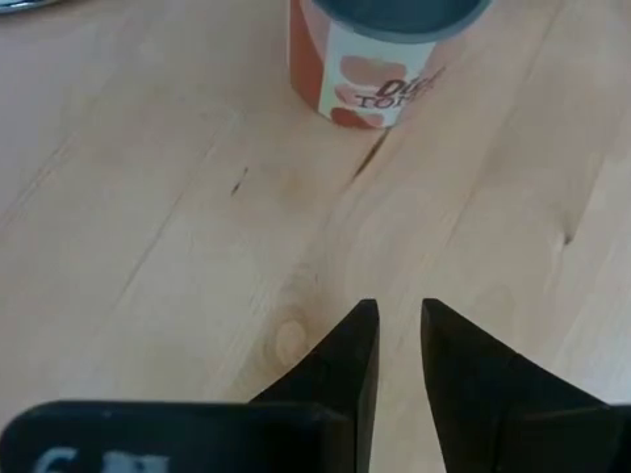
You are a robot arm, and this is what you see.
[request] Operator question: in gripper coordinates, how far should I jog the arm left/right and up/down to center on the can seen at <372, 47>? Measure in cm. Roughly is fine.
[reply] Move 1 centimetre left and 7 centimetres up.
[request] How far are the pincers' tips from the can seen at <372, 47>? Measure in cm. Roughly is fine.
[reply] 7 centimetres away.
